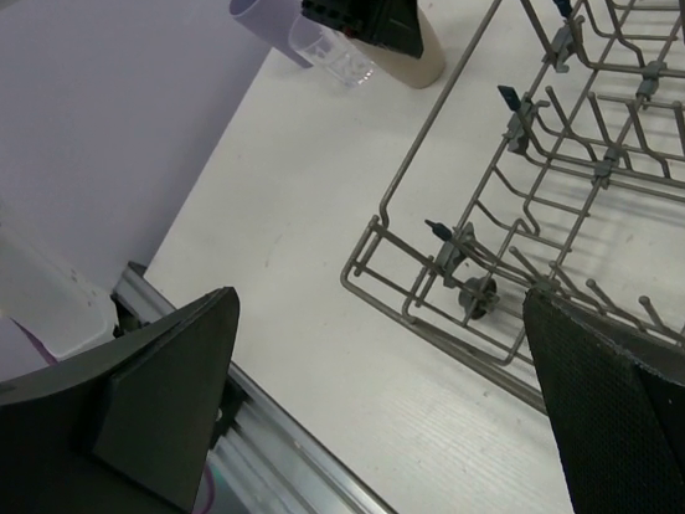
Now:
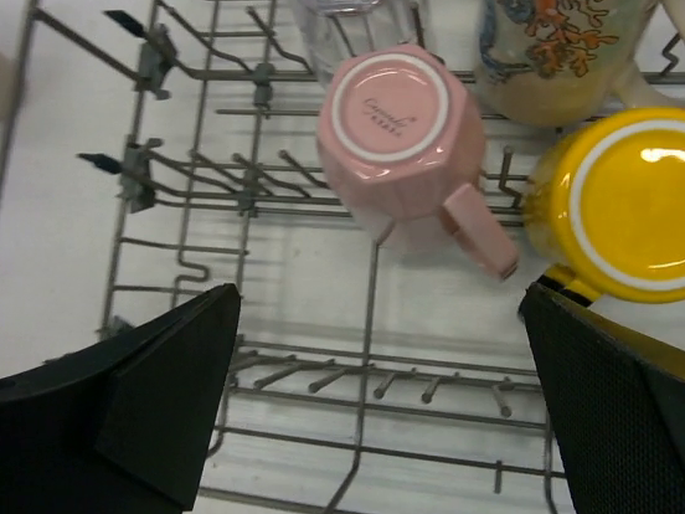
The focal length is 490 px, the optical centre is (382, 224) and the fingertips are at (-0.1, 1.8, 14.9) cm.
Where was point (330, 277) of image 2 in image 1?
[659, 268]
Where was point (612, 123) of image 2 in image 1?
out of view
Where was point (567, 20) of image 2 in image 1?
out of view
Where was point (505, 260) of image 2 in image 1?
out of view
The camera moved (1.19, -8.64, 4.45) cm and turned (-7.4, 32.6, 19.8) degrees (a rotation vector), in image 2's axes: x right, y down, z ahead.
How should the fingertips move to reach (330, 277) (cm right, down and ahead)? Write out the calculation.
In image 1: (659, 268)
Lens distortion: small
Without the rotation = (659, 268) rotated by (7.4, -32.6, -19.8) degrees = (349, 163)
Shift in y = 163 − 277 = -114 px
Pixels from centre = 163 − 224 = -61 px
Depth = (focal length × move down − pixels from centre × move ahead) / shift = (490 × (-8.64) − (-61) × 4.45) / (-114) = (-4233.6 − (-271.45)) / (-114) = -3962.15 / (-114) = 34.8 cm
Right of the camera = (x − centre x) × depth / focal length = (330 − 382) × 34.8 / 490 = -3.7 cm
Down from the camera = (y − centre y) × depth / focal length = (277 − 224) × 34.8 / 490 = 3.8 cm
Offset = (right, down, depth) − fingertips = (-3.7, 3.8, 34.8) − (-0.1, 1.8, 14.9) = (-3.6, 2.0, 19.9) cm
Between the fingers? no
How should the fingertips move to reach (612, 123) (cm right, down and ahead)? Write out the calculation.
In image 1: out of view, so can't triangulate
Depth by eye ≈ 20.1 cm
Right of the camera = (x − centre x) × depth / focal length = (612 − 382) × 20.1 / 490 = 9.4 cm
Down from the camera = (y − centre y) × depth / focal length = (123 − 224) × 20.1 / 490 = -4.1 cm
Offset = (right, down, depth) − fingertips = (9.4, -4.1, 20.1) − (-0.1, 1.8, 14.9) = (9.5, -5.9, 5.2) cm
Between the fingers? no
